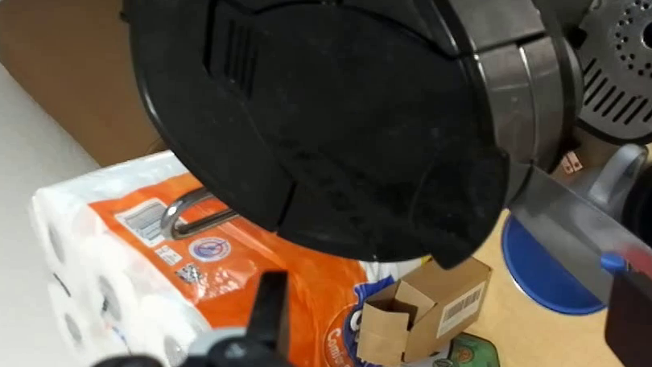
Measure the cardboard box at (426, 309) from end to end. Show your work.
Actual size: about 15.0 cm
Edge pixels: (357, 351), (490, 271)
Apparent size = sqrt((490 - 357)^2 + (351 - 271)^2) = 155 px
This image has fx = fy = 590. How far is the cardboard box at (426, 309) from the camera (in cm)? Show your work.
Distance from the camera = focal length * actual size / apparent size = 590 * 15.0 / 155 = 57.1 cm
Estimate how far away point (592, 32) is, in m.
0.392
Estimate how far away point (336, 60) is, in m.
0.197
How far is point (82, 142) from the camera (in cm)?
111.8
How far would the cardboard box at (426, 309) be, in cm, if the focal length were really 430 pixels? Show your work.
Distance from the camera = focal length * actual size / apparent size = 430 * 15.0 / 155 = 41.6 cm
